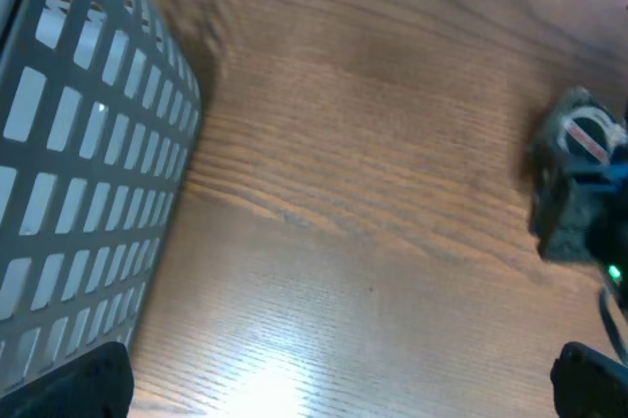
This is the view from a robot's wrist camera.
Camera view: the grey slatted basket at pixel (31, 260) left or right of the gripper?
Left
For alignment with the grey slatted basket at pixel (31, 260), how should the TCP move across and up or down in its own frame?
Left 13.2 cm; down 2.7 cm
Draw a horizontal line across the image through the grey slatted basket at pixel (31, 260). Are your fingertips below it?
Yes
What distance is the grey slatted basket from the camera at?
18.6 cm
